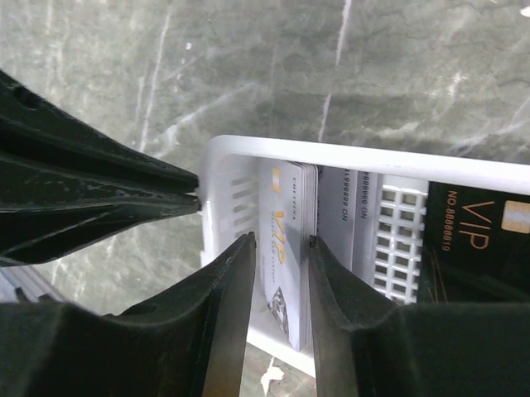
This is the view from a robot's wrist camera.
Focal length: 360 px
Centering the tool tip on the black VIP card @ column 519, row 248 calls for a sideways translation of 8.6 centimeters right.
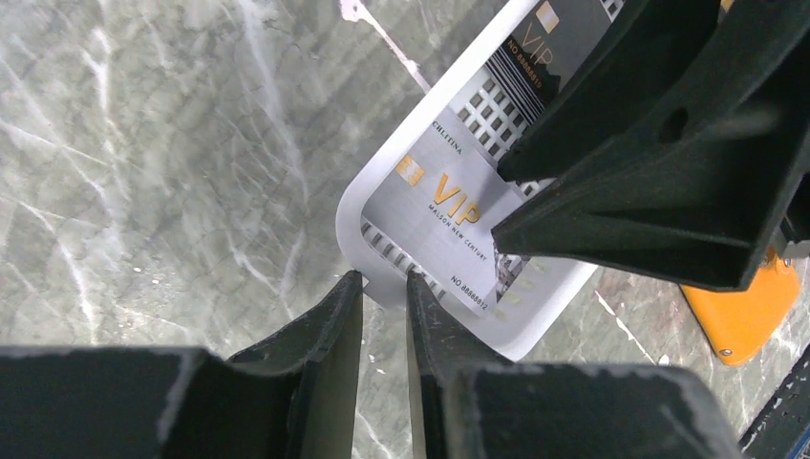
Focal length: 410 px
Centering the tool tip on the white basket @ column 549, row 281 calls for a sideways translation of 7.1 centimeters right.
